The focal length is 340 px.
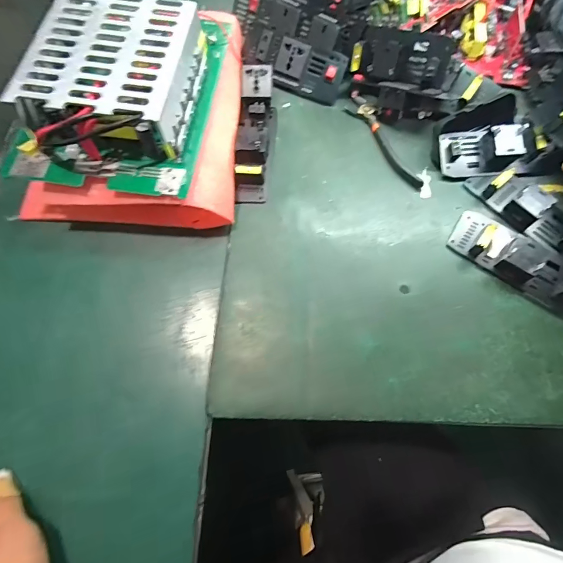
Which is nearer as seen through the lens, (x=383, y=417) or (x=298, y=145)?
(x=383, y=417)

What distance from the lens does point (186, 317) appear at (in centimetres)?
35.6

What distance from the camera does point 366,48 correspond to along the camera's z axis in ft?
1.43

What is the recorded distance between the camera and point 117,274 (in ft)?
1.22

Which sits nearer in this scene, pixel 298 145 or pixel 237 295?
pixel 237 295

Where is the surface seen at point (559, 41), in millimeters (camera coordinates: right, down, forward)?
(371, -320, 443)

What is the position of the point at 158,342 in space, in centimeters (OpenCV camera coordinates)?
(-12.2, 6.1, 35.0)

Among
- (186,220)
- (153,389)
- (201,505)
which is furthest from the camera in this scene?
(186,220)

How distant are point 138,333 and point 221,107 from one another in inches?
10.46

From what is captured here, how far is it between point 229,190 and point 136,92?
0.393ft

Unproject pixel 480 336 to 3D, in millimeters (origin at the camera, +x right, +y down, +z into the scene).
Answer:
(201, 56, 339)

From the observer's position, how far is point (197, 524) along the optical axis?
29.6cm

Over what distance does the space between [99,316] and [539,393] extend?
439mm

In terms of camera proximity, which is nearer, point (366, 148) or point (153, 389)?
point (153, 389)

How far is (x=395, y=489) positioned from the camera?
41.7cm

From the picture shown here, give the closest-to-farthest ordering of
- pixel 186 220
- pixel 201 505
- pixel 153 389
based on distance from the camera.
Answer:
pixel 201 505 → pixel 153 389 → pixel 186 220

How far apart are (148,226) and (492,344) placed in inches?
15.26

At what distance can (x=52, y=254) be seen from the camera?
38.2cm

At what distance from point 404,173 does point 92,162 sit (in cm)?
34.2

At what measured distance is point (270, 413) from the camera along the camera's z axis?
324 millimetres

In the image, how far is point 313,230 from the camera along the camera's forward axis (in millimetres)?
391

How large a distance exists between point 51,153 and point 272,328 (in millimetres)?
284

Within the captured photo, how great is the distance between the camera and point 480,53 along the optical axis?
45.6cm
